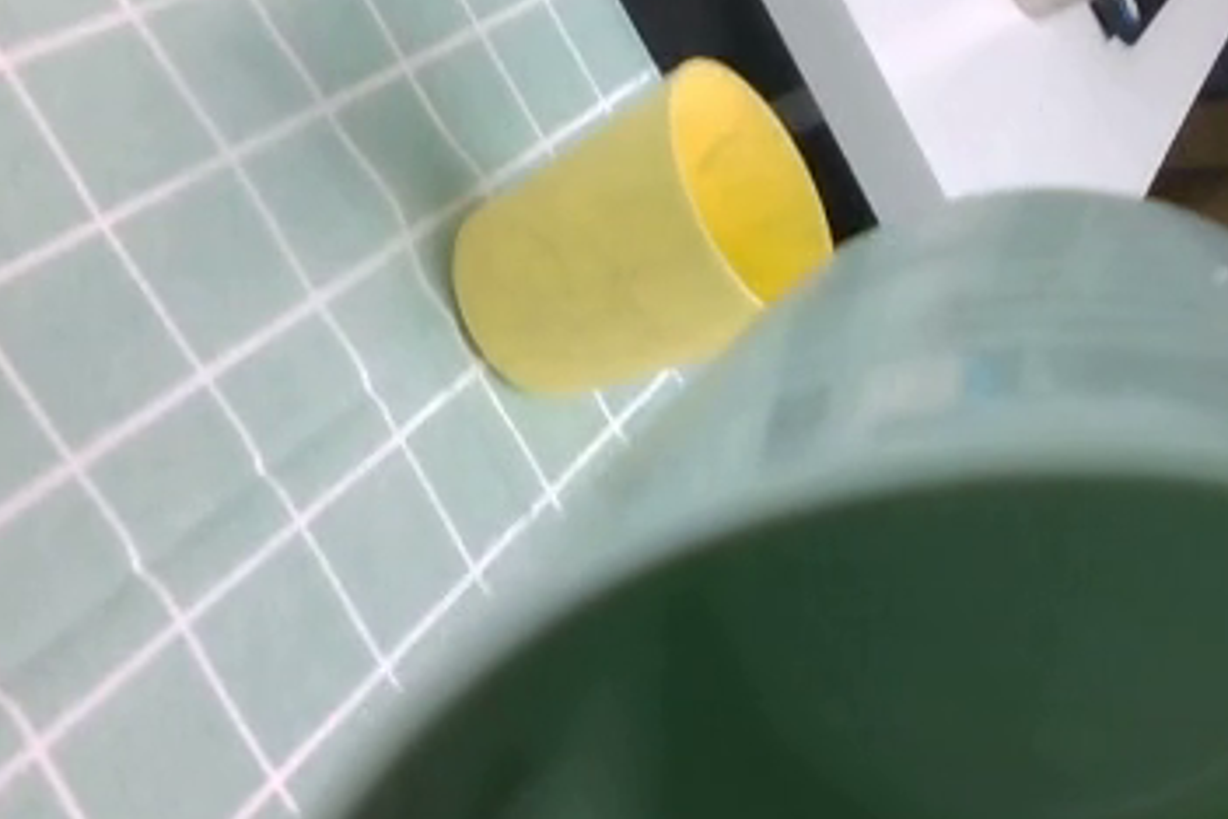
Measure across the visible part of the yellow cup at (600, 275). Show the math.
True span: about 10.3 cm
Edges: (483, 355), (796, 144)
Span in pixels = sqrt((796 - 483)^2 + (355 - 144)^2) = 377 px
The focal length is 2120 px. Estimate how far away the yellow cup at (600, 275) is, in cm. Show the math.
Distance = focal length * true span / span in pixels = 2120 * 10.3 / 377 = 57.9 cm
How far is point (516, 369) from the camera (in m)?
0.565
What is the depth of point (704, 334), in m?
0.542
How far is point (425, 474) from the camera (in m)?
0.525
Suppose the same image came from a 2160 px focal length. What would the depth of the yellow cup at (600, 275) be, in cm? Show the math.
Distance = focal length * true span / span in pixels = 2160 * 10.3 / 377 = 59.0 cm
